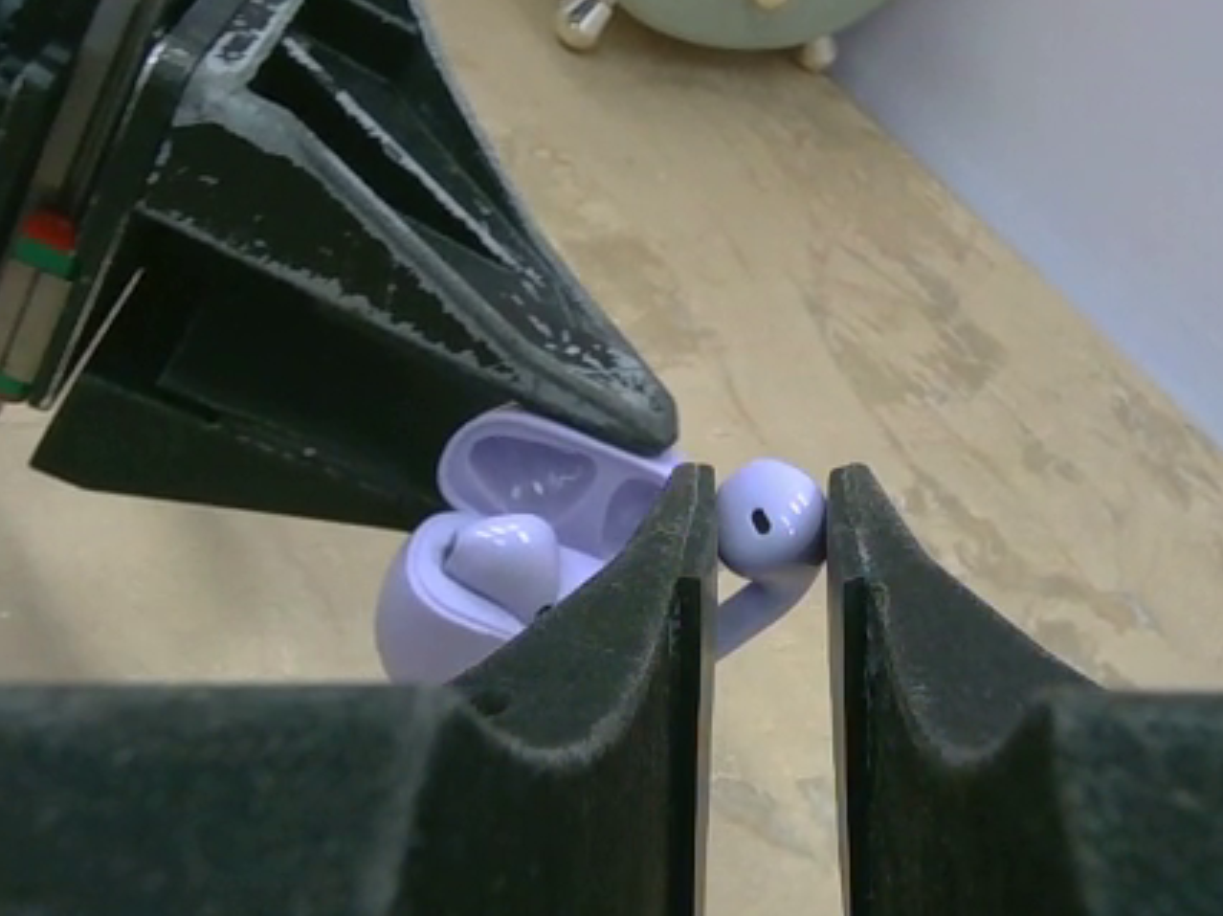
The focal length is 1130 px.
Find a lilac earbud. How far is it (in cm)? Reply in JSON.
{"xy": [773, 509], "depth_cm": 14.1}
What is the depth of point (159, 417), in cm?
15.9
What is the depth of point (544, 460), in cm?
17.1
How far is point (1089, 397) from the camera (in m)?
0.518
